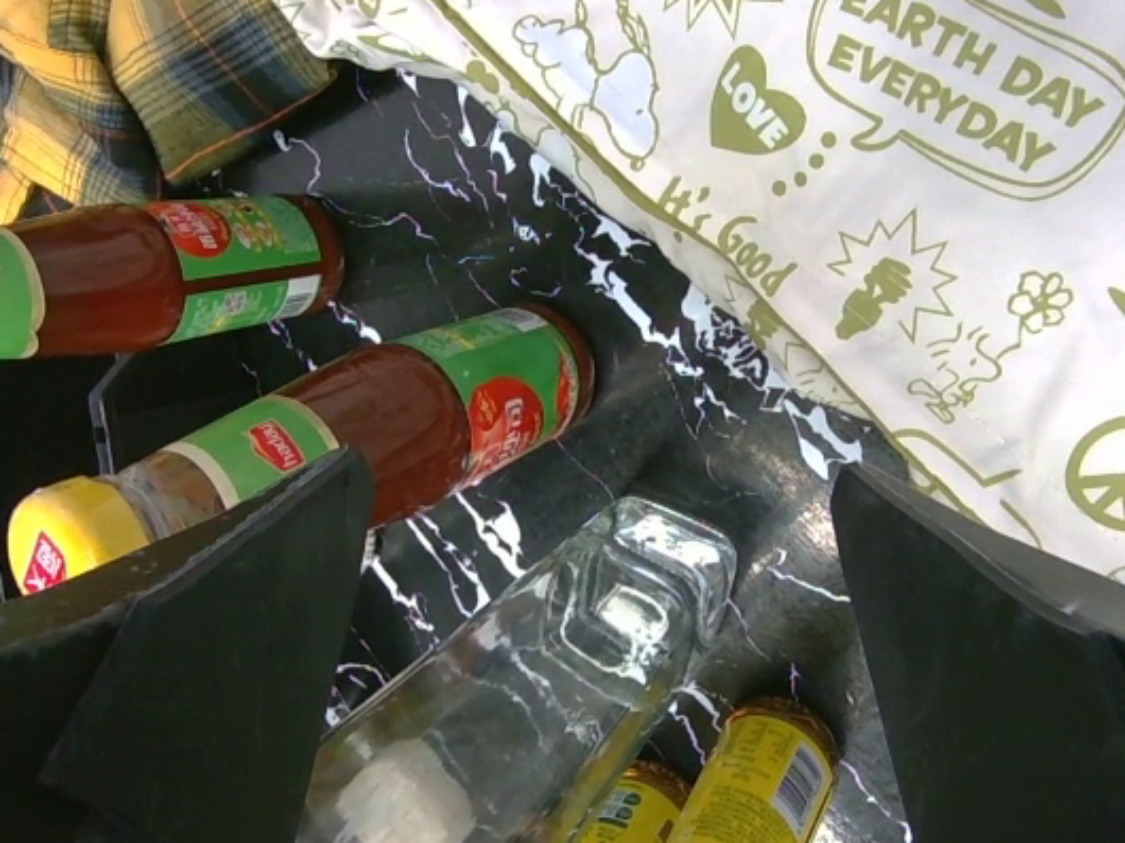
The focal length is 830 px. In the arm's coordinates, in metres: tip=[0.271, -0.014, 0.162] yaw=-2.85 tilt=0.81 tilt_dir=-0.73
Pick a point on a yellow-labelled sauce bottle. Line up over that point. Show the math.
Yellow-labelled sauce bottle: at (756, 803)
Spot straight below the gripper: (784, 371)
Error right in the picture ~ 0.002 m
Error up in the picture ~ -0.135 m
Picture right, in the arm's axes = (cos(yaw), sin(yaw)) = (cos(-2.85), sin(-2.85)) = (-0.958, -0.287)
Picture up, in the arm's axes = (-sin(yaw), cos(yaw)) = (0.287, -0.958)
Move = error right * picture right + error up * picture up = 0.002 * (-0.958, -0.287) + (-0.135) * (0.287, -0.958) = (-0.041, 0.129) m
Goal = tip + move = (0.271, -0.014) + (-0.041, 0.129) = (0.230, 0.115) m
Distance to move = sqrt((-0.041)**2 + 0.129**2) = 0.135 m
Lined up before moving (within 0.02 m)? 0.135 >= 0.02, so no
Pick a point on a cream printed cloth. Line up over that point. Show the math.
Cream printed cloth: at (930, 111)
Spot straight below the gripper: (784, 371)
Error right in the picture ~ 0.039 m
Error up in the picture ~ 0.072 m
Picture right, in the arm's axes = (cos(yaw), sin(yaw)) = (cos(-2.85), sin(-2.85)) = (-0.958, -0.287)
Picture up, in the arm's axes = (-sin(yaw), cos(yaw)) = (0.287, -0.958)
Move = error right * picture right + error up * picture up = 0.039 * (-0.958, -0.287) + 0.072 * (0.287, -0.958) = (-0.017, -0.080) m
Goal = tip + move = (0.271, -0.014) + (-0.017, -0.080) = (0.254, -0.094) m
Distance to move = sqrt((-0.017)**2 + (-0.080)**2) = 0.082 m
Lined up before moving (within 0.02 m)? 0.082 >= 0.02, so no
